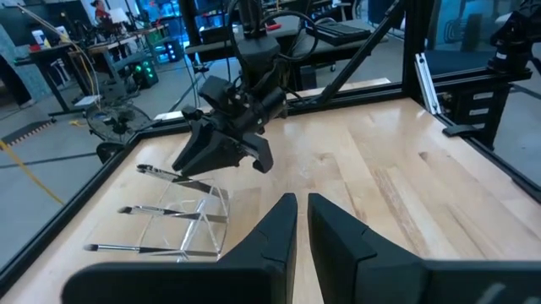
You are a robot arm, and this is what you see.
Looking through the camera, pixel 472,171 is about 16.1 inches away.
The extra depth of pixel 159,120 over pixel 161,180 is 9.3 inches.
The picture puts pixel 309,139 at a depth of 22.8 inches.
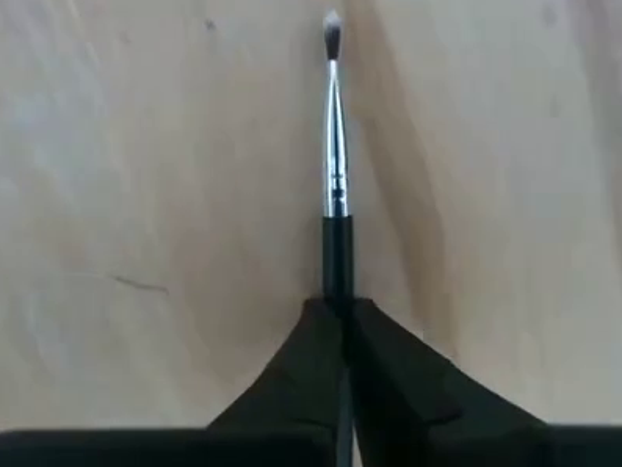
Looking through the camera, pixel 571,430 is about 1.4 inches away.
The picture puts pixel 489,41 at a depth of 4.1 inches.
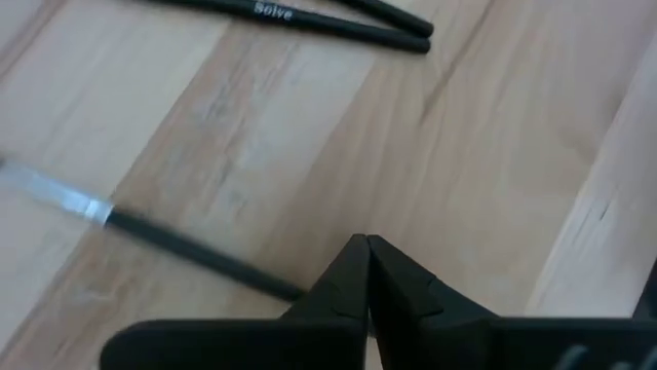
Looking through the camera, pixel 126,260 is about 4.0 inches away.
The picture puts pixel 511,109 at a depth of 4.8 inches.
